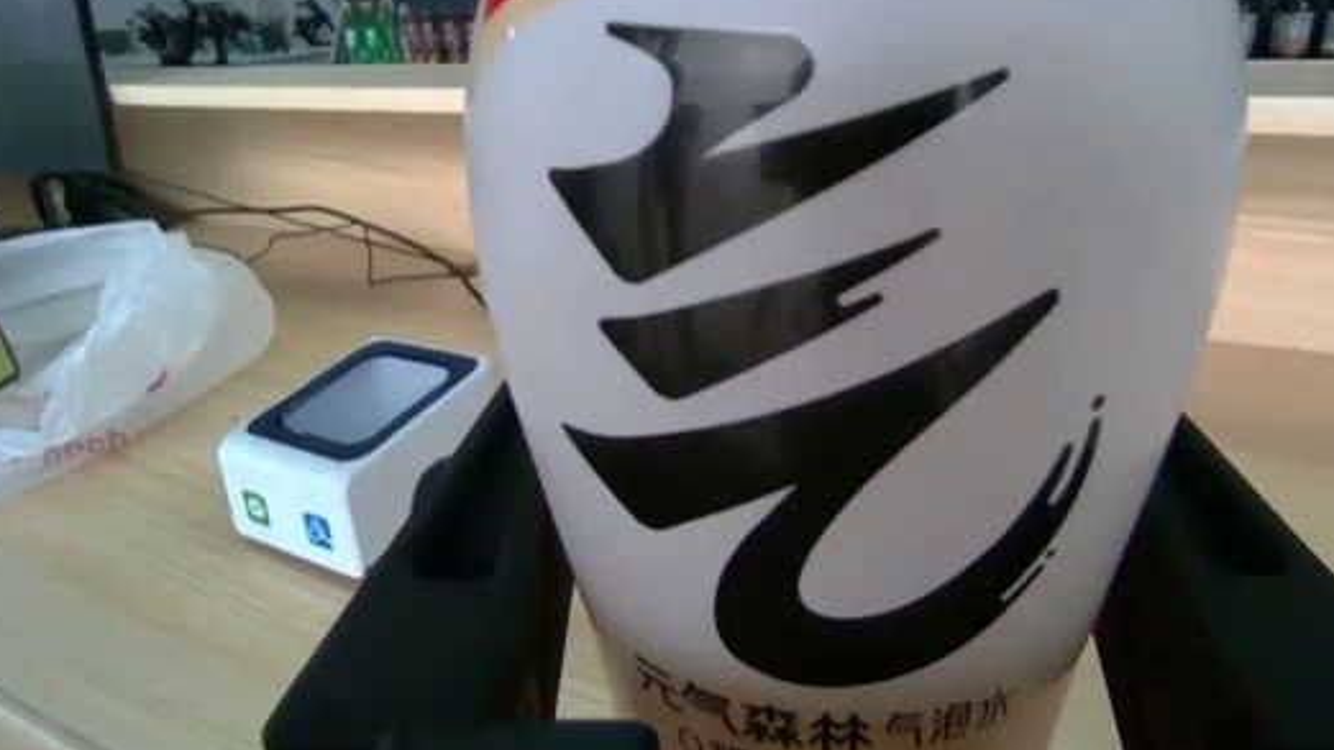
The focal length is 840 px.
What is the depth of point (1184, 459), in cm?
9.6
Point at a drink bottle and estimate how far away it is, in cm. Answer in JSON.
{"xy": [853, 177], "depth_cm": 6.0}
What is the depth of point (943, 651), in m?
0.078
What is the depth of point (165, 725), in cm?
28.5
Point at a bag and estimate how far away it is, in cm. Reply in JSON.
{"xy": [136, 313], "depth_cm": 50.0}
